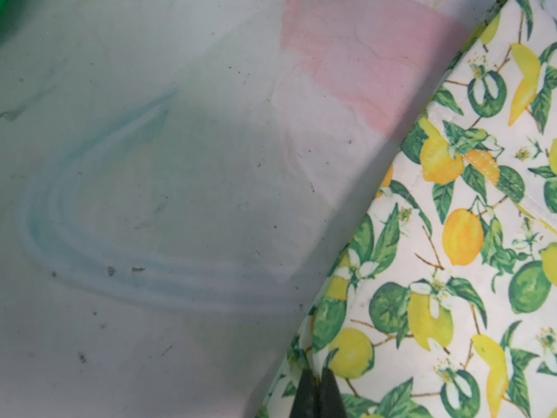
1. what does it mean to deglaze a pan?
Adding liquid to loosen browned bits
2. how far is it the point at (246, 337) to the printed cloth near (533, 248)
Measure in mm. Digits only.
138
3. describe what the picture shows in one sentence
A white fabric with a lemon and green leaf print lies on a pale, smudged surface with faint blue and pink marks, and a dark gripper tip pokes in at the bottom edge.
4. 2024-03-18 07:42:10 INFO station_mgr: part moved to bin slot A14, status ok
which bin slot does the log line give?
Slot A14
5. What's the depth of the printed cloth near (533, 248) in this frame? Measure in mm. Digits only.
120
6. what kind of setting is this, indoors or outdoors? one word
Indoors
7. If I'm looking through this camera, how far away is the point at (137, 178)? Measure in mm. Digits only.
118
